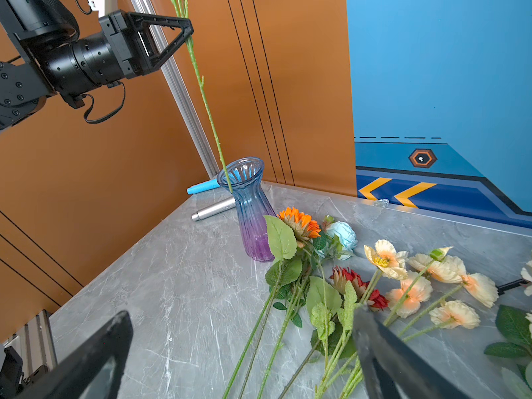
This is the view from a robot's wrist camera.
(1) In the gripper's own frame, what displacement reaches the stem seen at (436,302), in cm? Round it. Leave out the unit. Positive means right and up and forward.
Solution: 31, -21, 19
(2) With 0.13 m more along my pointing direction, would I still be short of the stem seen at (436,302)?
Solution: Yes.
